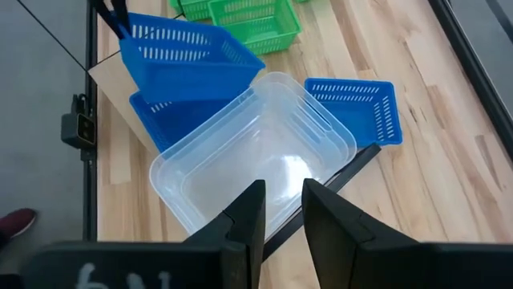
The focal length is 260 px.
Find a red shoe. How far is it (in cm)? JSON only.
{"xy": [17, 221], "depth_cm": 113.8}
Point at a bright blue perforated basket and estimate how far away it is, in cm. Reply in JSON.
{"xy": [170, 119], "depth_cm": 40.8}
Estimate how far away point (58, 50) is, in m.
1.496
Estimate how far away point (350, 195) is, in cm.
43.9
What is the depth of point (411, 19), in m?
0.575
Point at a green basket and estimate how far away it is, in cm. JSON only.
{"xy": [260, 21], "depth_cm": 54.9}
